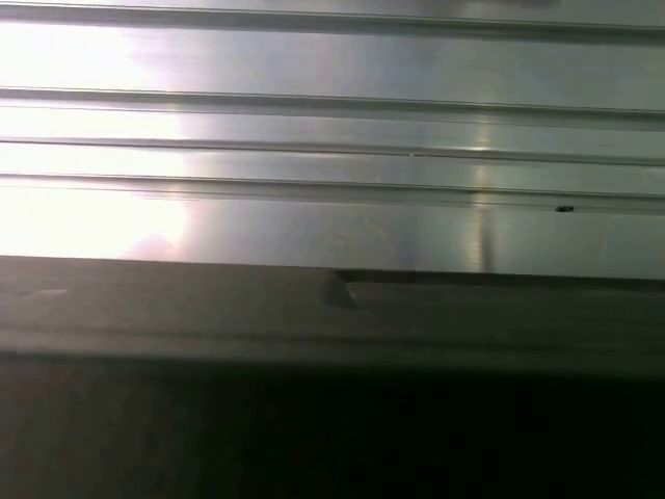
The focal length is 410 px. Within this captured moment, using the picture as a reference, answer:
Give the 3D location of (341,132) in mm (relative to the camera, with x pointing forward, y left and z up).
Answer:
(194, -5, 57)

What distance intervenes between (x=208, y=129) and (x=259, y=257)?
0.214ft

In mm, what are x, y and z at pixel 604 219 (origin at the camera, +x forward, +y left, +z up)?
(201, -135, 17)

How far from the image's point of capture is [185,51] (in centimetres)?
19.2

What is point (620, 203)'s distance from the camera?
0.651 feet

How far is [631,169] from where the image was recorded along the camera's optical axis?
0.20 meters

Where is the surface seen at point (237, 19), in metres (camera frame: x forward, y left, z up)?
(0.192, 0.044, 0.110)

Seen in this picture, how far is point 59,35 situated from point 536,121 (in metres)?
0.23

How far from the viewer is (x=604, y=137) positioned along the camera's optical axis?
0.634 ft

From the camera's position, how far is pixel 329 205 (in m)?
0.20

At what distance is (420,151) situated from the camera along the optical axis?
0.19 m

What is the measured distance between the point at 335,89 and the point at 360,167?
3.8cm

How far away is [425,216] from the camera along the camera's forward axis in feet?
0.67

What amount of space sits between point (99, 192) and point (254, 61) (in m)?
0.10

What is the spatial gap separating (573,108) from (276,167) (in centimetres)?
14.3

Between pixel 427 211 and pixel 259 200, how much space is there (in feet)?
0.27

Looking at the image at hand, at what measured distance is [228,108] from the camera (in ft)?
0.63

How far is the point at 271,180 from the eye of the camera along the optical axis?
0.644 ft
